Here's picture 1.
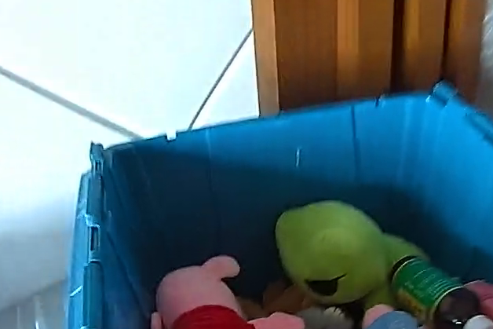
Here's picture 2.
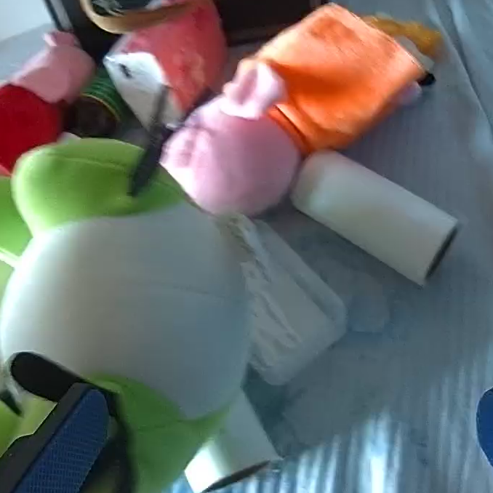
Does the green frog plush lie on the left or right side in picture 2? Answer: left
